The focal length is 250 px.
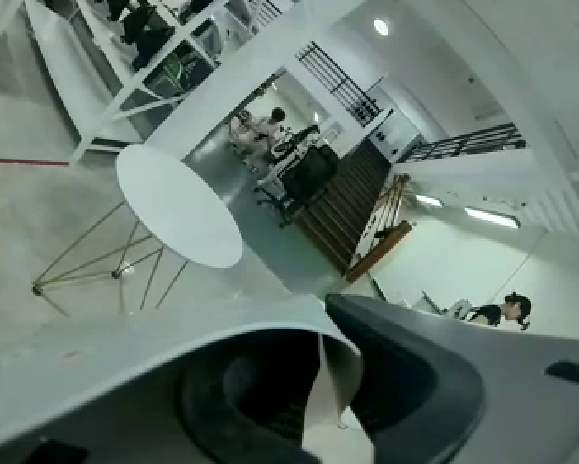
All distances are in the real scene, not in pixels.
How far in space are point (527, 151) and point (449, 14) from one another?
5.994 ft

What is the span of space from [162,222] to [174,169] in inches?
12.07

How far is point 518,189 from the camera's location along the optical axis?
2320 mm

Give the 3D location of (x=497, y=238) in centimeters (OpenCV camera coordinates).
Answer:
(321.7, 24.7, 320.8)

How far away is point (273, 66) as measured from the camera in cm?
152.2

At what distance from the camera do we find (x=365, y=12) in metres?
5.165

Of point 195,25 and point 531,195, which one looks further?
point 531,195

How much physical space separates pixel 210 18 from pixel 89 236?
139.3 centimetres

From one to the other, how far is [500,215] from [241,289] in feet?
11.109

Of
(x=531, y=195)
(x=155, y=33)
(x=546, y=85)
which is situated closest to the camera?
(x=155, y=33)

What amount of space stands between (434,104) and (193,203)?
7779 millimetres

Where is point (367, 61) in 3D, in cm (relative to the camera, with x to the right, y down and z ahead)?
(237.1, -526.4, 639.5)

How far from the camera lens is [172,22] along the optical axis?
39.59 inches

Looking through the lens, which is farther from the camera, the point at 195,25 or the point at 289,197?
the point at 289,197

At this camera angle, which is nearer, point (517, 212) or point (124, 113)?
point (124, 113)

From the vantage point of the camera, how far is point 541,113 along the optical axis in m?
1.269

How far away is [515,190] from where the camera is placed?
2.424 metres

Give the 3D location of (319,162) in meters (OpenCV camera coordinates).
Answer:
(0.383, -0.904, 3.173)

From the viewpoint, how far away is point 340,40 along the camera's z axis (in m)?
6.201

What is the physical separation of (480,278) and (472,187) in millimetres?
1437

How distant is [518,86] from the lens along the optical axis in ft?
4.102

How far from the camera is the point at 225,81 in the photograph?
57.98 inches

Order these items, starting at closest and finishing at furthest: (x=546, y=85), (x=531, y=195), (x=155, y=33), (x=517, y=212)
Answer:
1. (x=155, y=33)
2. (x=546, y=85)
3. (x=531, y=195)
4. (x=517, y=212)
